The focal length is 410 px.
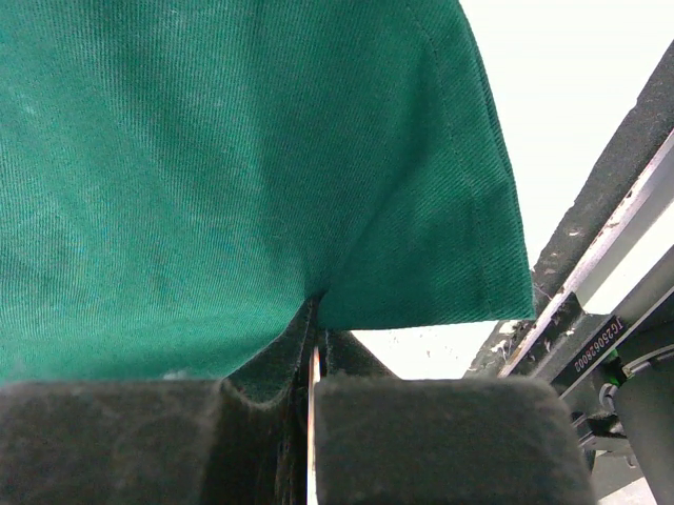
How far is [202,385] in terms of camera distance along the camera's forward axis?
0.113 ft

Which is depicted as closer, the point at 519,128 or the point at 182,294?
the point at 519,128

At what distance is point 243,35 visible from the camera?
8.3 centimetres

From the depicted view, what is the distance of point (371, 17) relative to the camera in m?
0.084

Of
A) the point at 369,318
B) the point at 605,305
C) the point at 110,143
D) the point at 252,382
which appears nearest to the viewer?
the point at 252,382

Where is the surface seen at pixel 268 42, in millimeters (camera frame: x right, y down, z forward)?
(-15, -44, 85)

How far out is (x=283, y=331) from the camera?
0.111 m

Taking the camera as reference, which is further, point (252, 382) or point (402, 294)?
point (402, 294)

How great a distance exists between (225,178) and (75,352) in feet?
0.309

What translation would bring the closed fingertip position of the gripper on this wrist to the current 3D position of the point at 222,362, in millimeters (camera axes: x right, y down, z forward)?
(-41, 23, 13)

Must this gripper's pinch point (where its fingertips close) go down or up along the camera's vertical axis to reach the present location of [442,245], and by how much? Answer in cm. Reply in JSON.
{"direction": "up", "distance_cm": 2.2}

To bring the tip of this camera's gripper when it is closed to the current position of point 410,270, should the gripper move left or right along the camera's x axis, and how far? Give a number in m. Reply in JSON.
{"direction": "right", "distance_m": 0.025}

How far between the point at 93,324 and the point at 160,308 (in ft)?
0.079

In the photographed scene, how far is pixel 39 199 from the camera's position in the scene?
10.6 cm

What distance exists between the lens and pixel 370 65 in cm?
9.2

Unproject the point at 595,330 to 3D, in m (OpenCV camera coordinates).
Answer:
(0.098, 0.029, 0.157)

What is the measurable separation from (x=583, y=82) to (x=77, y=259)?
0.455ft

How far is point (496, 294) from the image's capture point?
0.329 ft

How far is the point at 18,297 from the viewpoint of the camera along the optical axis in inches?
4.90

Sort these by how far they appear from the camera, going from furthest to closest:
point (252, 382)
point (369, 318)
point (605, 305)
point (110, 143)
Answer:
1. point (605, 305)
2. point (369, 318)
3. point (110, 143)
4. point (252, 382)

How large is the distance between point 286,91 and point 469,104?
4.1cm

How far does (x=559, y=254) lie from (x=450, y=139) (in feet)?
0.256

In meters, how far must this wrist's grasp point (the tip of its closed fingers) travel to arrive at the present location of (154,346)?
0.064

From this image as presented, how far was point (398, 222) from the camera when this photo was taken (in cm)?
11.5

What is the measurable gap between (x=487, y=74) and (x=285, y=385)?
0.077 m

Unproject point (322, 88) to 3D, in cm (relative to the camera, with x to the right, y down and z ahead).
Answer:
(-0.4, -3.8, 9.4)

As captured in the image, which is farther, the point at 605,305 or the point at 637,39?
the point at 605,305
